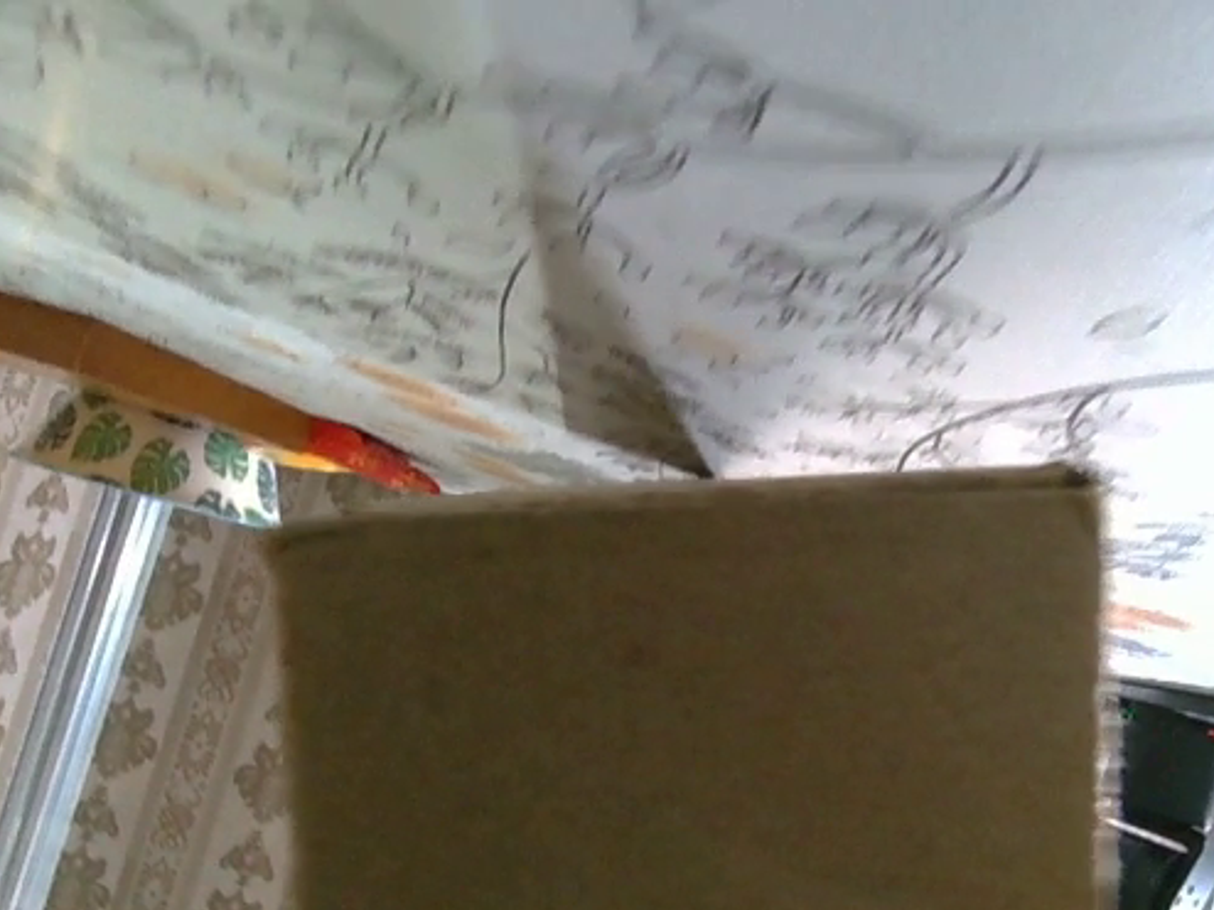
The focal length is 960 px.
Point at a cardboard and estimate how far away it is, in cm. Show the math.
Position in the image: (694, 815)
Edges: (296, 822), (1094, 822)
Apparent size = 1094 - 296 = 798 px
True size ≈ 4.4 cm
Distance from the camera = focal length × true size / apparent size = 960 × 4.4 / 798 = 5.3 cm
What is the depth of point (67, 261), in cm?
20.6
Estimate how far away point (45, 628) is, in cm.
78.3
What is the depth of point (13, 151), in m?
0.129
